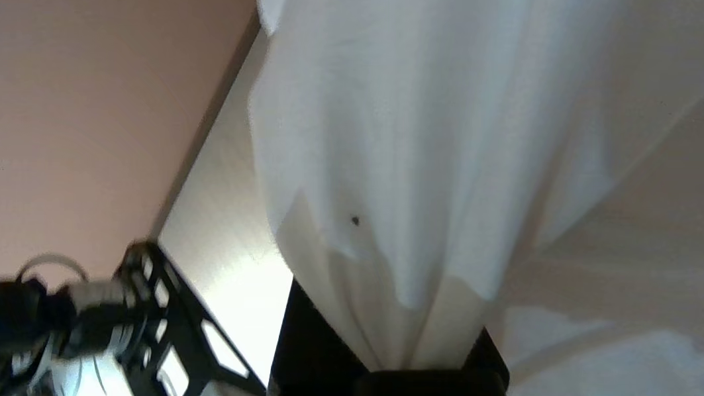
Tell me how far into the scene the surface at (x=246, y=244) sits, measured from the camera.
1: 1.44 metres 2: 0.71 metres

1: 1.44 metres

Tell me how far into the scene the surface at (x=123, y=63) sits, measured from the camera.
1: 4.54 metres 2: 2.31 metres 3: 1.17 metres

3: 1.17 metres

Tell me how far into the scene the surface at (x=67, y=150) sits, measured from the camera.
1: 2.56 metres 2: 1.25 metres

2: 1.25 metres

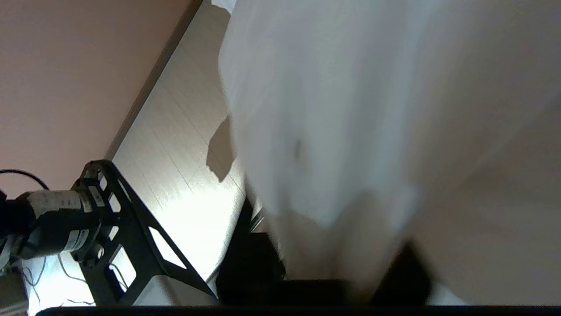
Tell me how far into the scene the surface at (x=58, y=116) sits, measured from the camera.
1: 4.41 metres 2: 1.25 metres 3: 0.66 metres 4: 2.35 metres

2: 1.25 metres

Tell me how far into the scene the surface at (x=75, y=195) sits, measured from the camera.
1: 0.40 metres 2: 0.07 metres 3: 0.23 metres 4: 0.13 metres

1: 0.40 metres

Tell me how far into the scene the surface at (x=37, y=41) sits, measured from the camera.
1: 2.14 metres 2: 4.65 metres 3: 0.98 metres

3: 0.98 metres

